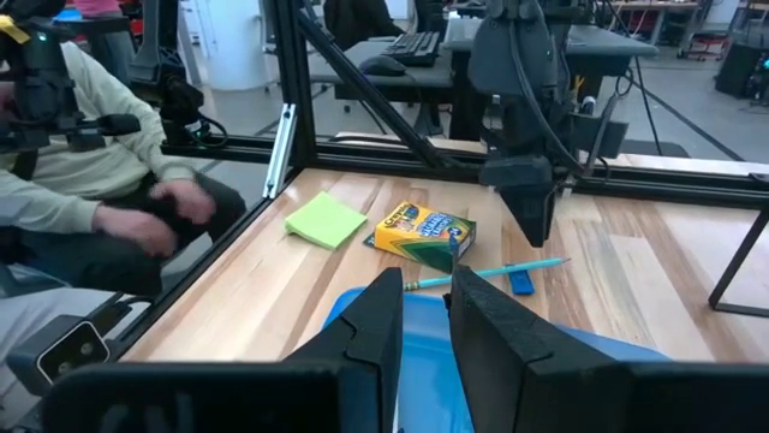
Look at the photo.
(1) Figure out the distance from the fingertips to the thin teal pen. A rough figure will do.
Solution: 30 cm
